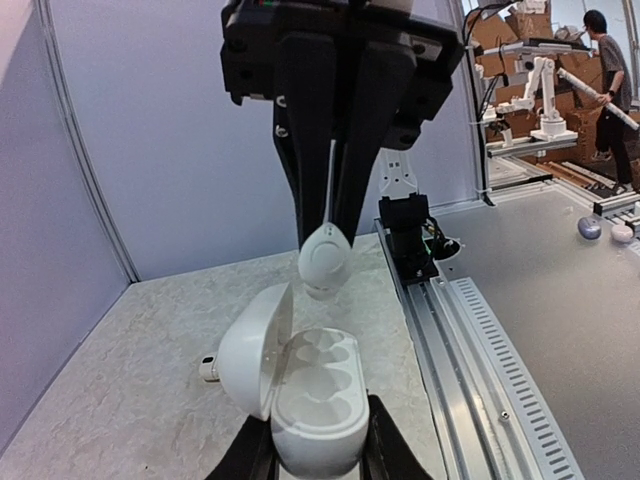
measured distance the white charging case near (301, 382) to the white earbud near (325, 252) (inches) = 1.4
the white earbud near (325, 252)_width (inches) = 0.7
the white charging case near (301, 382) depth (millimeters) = 83
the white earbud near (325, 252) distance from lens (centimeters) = 9.6
